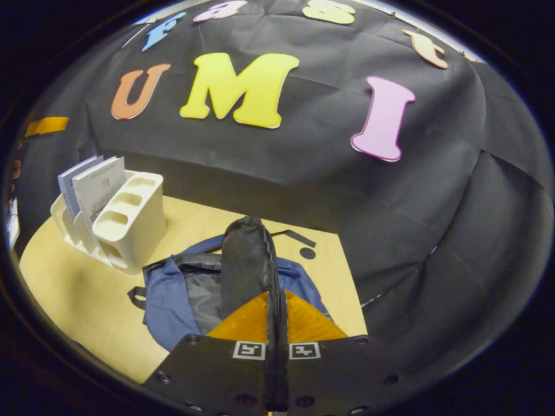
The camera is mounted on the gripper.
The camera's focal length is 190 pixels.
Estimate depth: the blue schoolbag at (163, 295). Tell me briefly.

The blue schoolbag at (163, 295) appears at a camera distance of 310 mm.

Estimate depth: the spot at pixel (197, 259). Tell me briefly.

The spot at pixel (197, 259) appears at a camera distance of 415 mm.

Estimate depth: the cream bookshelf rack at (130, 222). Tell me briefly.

The cream bookshelf rack at (130, 222) appears at a camera distance of 316 mm.

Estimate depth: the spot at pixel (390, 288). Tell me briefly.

The spot at pixel (390, 288) appears at a camera distance of 687 mm.

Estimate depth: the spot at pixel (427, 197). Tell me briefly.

The spot at pixel (427, 197) appears at a camera distance of 546 mm.

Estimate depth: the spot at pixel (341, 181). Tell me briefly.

The spot at pixel (341, 181) appears at a camera distance of 595 mm.

